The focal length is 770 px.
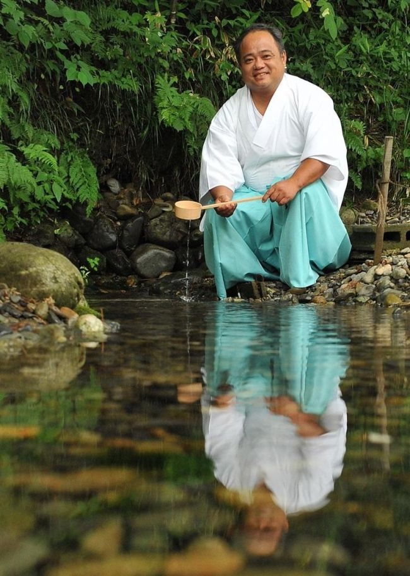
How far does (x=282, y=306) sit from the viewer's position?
4520 mm

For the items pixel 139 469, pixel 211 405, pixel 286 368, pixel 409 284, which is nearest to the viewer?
pixel 139 469

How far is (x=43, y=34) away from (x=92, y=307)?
3.14 meters

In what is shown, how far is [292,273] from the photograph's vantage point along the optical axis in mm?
5227

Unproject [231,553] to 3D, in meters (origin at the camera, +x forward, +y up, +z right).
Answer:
(0.81, -0.28, 0.03)

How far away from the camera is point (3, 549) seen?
0.81 metres

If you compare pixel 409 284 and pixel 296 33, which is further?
pixel 296 33

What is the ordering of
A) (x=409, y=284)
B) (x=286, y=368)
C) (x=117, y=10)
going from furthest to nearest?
(x=117, y=10), (x=409, y=284), (x=286, y=368)

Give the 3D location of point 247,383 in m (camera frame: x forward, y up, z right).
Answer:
(1.84, -0.23, 0.10)

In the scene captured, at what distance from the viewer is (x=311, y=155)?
520 cm

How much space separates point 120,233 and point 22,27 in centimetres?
199

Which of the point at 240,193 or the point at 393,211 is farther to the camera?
the point at 393,211

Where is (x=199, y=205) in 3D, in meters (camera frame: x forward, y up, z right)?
(5.31, 0.57, -0.04)

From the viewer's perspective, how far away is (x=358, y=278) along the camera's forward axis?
5301 millimetres

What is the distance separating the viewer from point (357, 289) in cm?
502

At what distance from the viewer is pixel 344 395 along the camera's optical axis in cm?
169

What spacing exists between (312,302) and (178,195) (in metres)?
2.82

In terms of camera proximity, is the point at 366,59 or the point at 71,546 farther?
the point at 366,59

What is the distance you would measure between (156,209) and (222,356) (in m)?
4.87

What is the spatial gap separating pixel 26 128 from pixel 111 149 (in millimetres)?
1232

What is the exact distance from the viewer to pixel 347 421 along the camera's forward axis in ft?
4.74

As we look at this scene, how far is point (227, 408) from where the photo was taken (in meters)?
1.56

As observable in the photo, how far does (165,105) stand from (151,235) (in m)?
1.16
